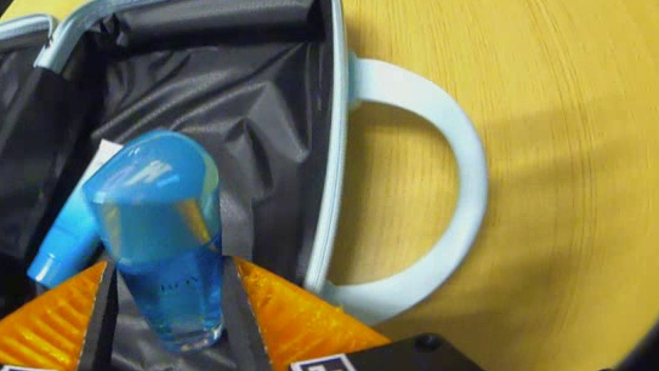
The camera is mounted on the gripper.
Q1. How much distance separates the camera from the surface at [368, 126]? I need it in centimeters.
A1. Approximately 27.1 centimeters.

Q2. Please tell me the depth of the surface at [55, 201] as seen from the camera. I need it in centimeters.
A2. Maybe 23.3 centimeters.

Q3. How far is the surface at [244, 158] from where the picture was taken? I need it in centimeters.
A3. 27.0 centimeters, roughly.

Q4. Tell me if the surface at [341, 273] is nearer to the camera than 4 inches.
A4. no

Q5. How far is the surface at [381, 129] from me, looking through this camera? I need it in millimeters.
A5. Roughly 269 millimeters from the viewpoint.

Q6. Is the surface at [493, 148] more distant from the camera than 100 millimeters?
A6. yes

